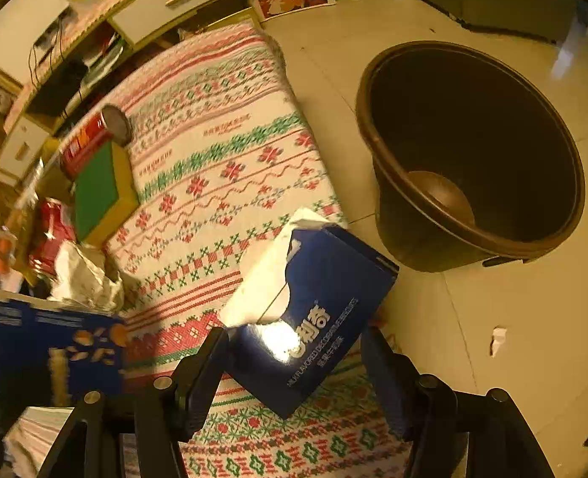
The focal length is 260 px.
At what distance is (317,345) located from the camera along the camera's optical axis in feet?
0.38

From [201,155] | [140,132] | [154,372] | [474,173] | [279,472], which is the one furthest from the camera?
[474,173]

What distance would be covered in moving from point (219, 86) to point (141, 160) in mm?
103

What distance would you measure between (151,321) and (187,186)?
0.332 feet

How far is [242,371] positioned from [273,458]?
0.06 metres

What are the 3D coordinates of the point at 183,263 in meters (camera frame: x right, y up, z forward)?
(-0.074, -0.015, 0.163)

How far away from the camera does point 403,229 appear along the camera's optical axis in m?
0.29

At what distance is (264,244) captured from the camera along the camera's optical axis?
6.17 inches

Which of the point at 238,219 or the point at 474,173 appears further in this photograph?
the point at 474,173

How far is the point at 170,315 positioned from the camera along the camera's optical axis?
6.11 inches

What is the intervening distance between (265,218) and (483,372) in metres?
0.47

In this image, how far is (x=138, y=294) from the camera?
0.547 ft

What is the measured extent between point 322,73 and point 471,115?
45.2 centimetres

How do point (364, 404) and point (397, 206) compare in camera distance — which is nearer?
point (364, 404)

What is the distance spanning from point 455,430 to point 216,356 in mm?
86

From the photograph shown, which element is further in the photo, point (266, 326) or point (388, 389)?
point (266, 326)

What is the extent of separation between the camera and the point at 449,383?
34.8 cm

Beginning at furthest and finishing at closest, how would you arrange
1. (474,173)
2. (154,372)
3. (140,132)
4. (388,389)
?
1. (474,173)
2. (140,132)
3. (154,372)
4. (388,389)

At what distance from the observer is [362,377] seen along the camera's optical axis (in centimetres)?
12.3

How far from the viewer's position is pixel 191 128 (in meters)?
0.20

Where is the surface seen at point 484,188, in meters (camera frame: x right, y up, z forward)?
(0.331, 0.098, 0.362)

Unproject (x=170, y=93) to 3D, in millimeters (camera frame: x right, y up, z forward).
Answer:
(-130, 158, 225)

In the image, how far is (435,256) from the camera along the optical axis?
295 mm
